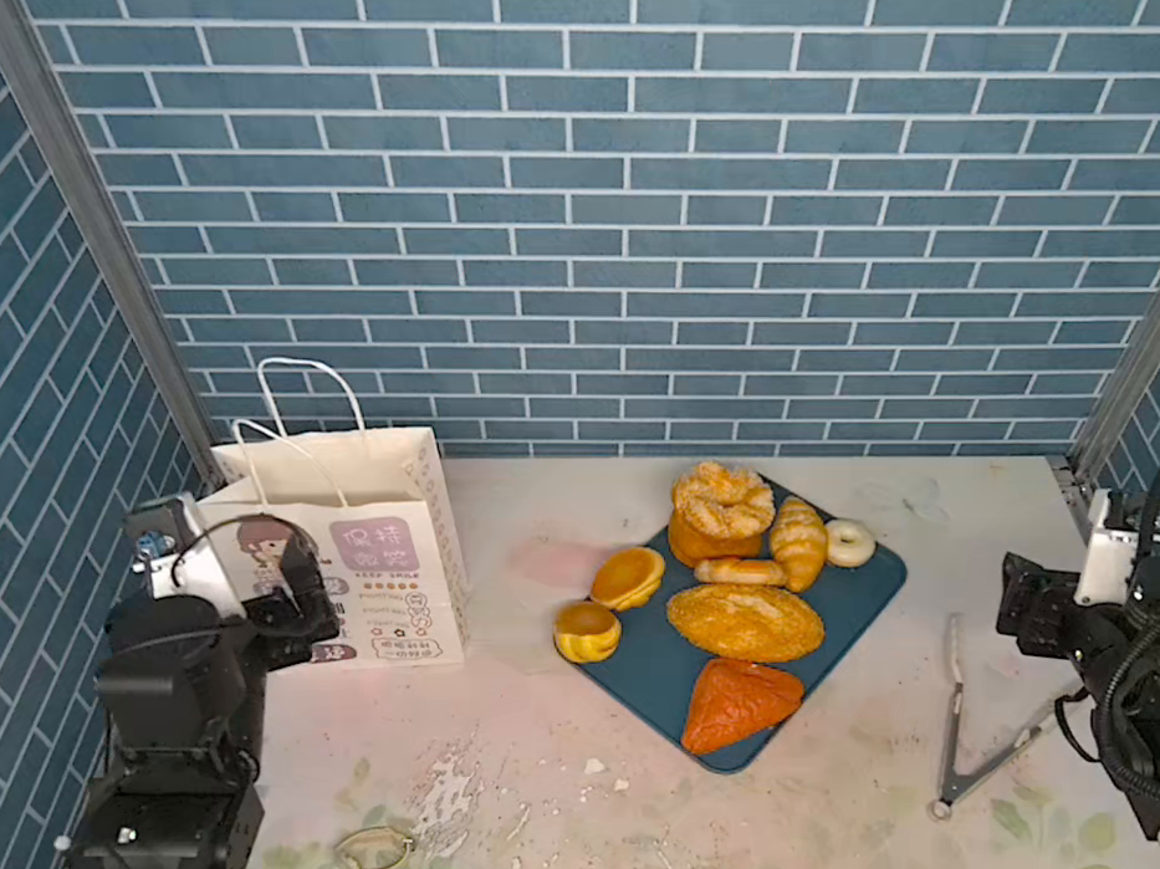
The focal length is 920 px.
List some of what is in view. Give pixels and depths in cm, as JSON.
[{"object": "large oval seeded bread", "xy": [708, 620], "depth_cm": 101.9}, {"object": "large round twisted bread", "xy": [709, 496], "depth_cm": 112.0}]
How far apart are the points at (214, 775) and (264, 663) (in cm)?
11.0
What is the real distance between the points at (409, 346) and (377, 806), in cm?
55.0
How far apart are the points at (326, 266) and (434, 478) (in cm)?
32.2
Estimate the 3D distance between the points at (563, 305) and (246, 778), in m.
0.724
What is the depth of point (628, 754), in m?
0.971
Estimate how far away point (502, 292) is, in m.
1.101
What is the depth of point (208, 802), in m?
0.505
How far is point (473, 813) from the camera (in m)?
0.924
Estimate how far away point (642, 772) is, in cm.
95.7
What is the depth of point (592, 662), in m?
1.014
